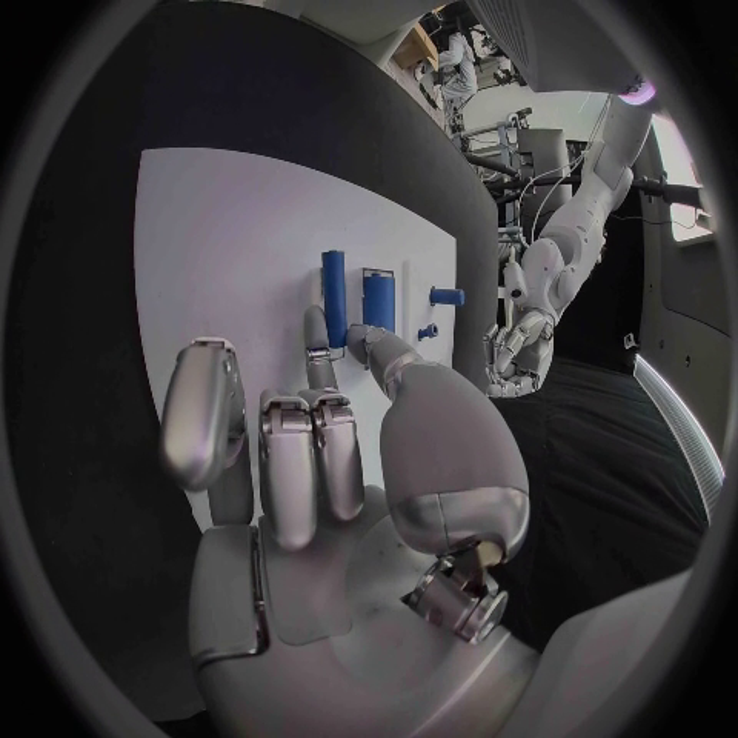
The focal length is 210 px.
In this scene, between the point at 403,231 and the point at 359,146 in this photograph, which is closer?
the point at 359,146

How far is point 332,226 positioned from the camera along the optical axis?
15.6cm

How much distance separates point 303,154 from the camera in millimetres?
126

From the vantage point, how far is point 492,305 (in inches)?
21.99

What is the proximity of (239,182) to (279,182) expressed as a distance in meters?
0.03

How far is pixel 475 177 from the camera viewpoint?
0.38m

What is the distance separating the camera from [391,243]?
205 mm

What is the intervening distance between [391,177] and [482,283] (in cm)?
37.3

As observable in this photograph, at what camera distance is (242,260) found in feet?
0.37

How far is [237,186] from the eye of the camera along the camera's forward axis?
10.1 cm

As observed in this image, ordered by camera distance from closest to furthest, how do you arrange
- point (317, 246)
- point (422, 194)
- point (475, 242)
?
point (317, 246), point (422, 194), point (475, 242)

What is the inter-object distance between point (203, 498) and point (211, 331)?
95 millimetres

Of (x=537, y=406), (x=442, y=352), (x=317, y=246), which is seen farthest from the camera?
(x=537, y=406)

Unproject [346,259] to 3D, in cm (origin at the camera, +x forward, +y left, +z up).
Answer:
(17.0, 1.5, 7.6)

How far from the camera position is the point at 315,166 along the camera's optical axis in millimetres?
136

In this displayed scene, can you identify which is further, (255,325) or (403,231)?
(403,231)

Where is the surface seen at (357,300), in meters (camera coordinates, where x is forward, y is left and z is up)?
(0.184, 0.006, 0.050)

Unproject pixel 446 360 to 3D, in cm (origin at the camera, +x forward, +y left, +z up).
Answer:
(33.9, -14.2, 1.1)

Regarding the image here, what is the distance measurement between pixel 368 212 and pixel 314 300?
0.09m

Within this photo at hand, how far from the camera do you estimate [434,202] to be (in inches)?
10.30

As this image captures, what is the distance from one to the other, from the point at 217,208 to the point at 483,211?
0.59 metres

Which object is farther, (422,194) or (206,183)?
(422,194)

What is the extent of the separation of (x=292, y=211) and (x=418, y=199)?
0.18m
